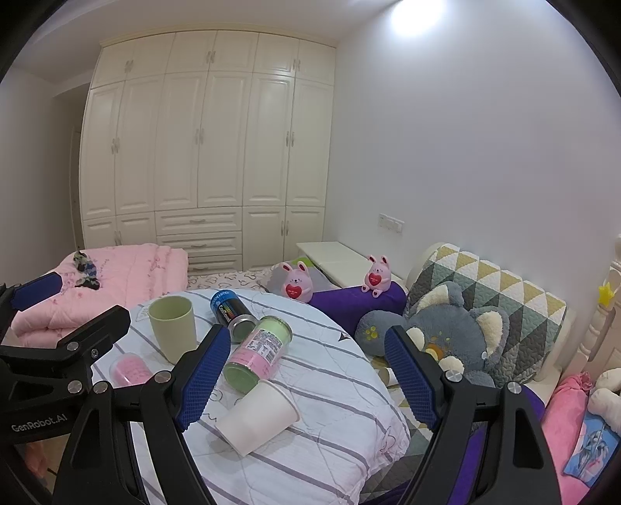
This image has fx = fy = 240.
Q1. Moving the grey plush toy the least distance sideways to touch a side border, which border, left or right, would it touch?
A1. right

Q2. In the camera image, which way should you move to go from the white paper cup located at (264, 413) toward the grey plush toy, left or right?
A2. right

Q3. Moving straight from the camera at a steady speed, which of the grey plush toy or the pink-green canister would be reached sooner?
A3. the pink-green canister

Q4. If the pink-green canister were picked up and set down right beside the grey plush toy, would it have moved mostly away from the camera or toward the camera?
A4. away from the camera

